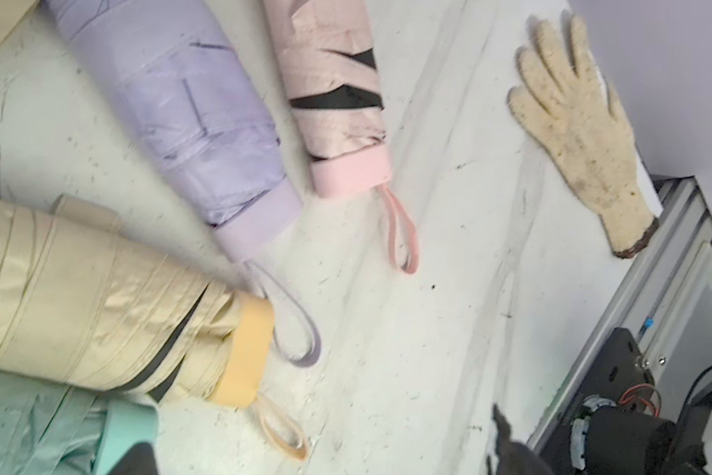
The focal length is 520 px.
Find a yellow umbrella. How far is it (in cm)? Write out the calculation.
Location: (58, 301)
Edges: (73, 386), (110, 212)
Span in the image = √((110 - 73)² + (386 - 212)²) = 178 px
Real span ≈ 7.8 cm
Depth = focal length × real span / span in the image = 520 × 7.8 / 178 = 22.8 cm
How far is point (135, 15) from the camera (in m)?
0.25
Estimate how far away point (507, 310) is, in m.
0.41
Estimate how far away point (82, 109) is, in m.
0.27
